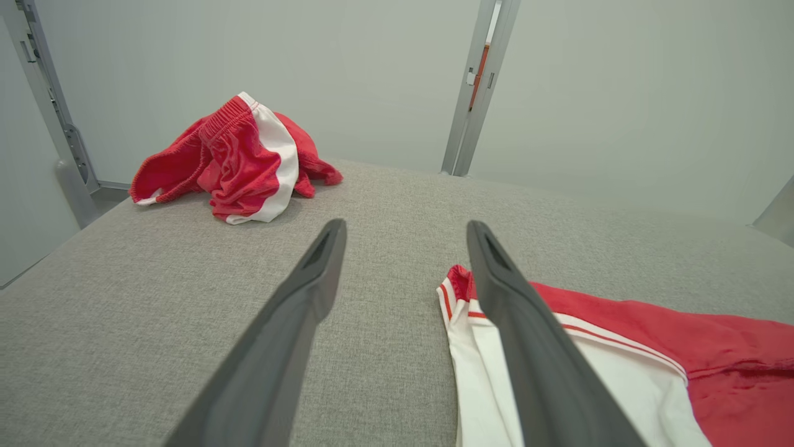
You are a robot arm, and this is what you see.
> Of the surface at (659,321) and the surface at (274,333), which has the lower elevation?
surface at (659,321)
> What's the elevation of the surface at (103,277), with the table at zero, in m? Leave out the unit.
0.000
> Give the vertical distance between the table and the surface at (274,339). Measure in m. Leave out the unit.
0.146
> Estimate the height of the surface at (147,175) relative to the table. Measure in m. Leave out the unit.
0.023
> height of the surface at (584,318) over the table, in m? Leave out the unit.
0.022
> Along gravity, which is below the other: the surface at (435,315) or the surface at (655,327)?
surface at (435,315)
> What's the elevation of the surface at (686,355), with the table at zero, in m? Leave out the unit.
0.020
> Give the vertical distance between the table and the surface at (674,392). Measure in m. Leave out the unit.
0.019
